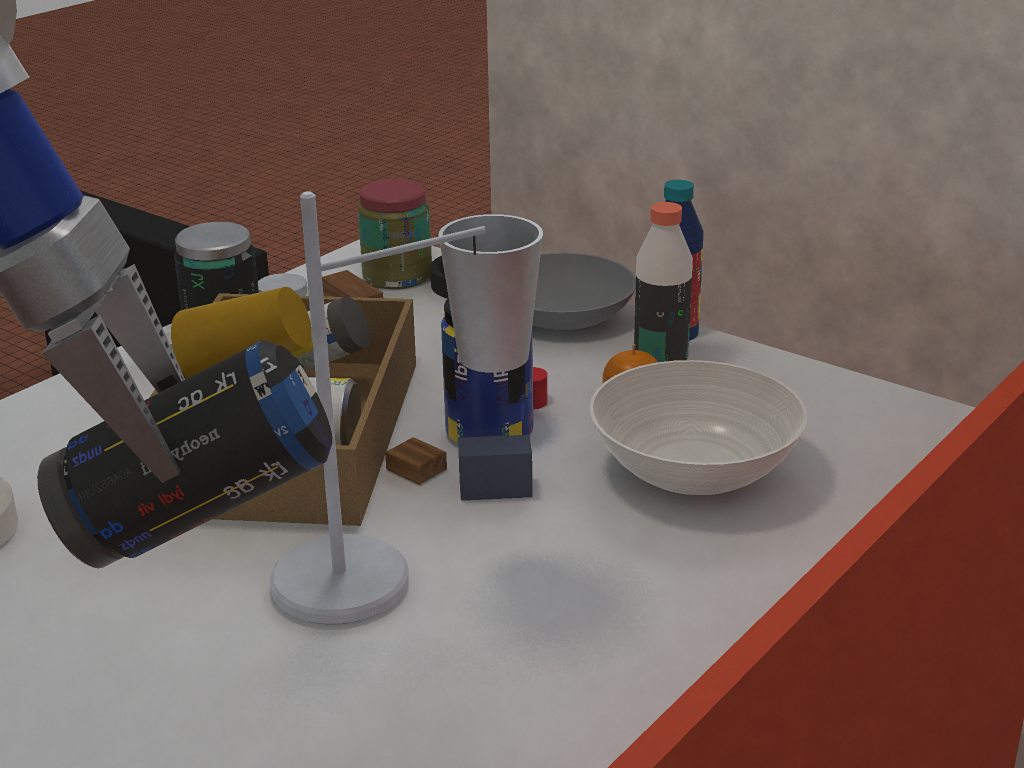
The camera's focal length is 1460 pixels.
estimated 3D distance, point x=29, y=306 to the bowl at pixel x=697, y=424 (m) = 0.81
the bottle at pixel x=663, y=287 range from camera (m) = 1.42
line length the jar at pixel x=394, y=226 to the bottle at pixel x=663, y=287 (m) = 0.36
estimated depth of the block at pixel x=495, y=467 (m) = 1.26
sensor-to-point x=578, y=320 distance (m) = 1.53
